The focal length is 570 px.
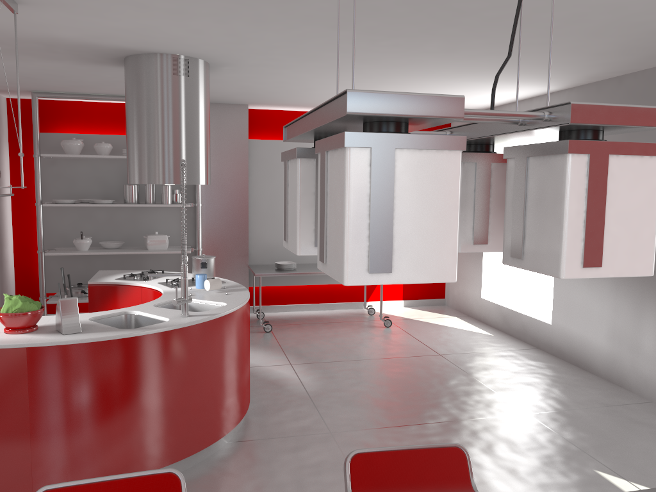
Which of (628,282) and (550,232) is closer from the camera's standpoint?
(550,232)

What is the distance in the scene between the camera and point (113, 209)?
258 inches

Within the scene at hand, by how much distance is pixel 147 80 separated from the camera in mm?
4168

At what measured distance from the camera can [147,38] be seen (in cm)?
373

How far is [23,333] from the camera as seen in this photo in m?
2.92

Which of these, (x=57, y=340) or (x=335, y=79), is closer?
(x=57, y=340)

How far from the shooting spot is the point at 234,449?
357cm

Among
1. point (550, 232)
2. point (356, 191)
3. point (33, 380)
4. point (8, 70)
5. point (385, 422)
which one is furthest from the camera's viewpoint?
point (8, 70)

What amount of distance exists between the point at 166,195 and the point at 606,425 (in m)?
4.68

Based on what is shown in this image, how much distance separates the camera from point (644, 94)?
4.49m

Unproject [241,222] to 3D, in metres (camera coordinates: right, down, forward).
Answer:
(-1.05, -0.28, 6.85)

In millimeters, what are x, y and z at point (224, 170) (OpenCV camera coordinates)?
(-1227, -900, 6736)

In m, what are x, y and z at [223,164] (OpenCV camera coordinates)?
(-1.23, -0.97, 6.73)

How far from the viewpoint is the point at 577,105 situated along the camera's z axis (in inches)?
19.3

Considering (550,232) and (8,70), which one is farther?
(8,70)

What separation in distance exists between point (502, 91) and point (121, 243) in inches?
171

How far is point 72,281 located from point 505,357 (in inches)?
190

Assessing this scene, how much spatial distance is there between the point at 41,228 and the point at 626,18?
5.65m

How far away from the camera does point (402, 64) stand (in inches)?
174

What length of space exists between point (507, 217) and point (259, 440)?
343cm

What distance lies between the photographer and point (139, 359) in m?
3.00

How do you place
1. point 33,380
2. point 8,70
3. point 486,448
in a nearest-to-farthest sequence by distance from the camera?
point 33,380
point 486,448
point 8,70

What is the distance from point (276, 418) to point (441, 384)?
4.97 feet
